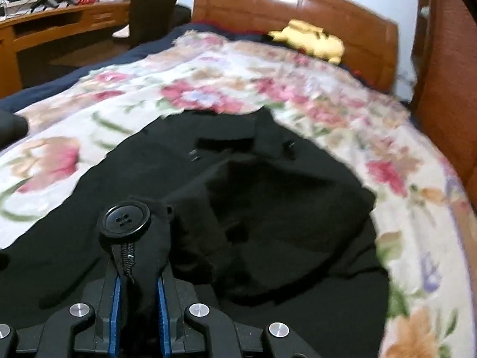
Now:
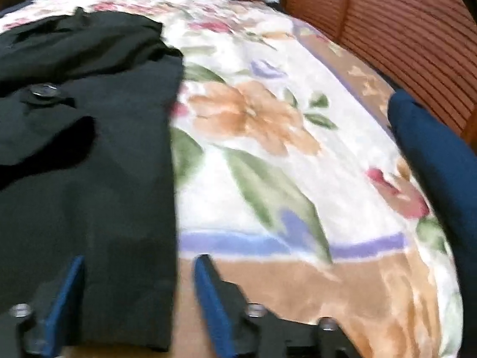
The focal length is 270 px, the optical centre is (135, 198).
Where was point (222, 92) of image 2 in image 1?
[405, 336]
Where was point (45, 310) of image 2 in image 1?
on the gripper
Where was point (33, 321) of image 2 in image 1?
on the gripper
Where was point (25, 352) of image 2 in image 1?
on the gripper
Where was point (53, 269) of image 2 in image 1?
out of view
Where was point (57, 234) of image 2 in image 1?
out of view
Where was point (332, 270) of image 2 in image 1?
out of view
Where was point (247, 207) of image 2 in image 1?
out of view
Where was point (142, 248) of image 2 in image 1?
out of view
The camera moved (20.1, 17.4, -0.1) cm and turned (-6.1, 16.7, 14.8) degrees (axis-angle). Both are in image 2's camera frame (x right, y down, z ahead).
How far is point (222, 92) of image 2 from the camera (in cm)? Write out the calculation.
In image 1: (405, 336)
Lens distortion: too large to triangulate
Depth ≈ 25.8 cm
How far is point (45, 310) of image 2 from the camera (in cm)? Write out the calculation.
In image 1: it moves with the camera, so can't triangulate
Depth ≈ 7.8 cm
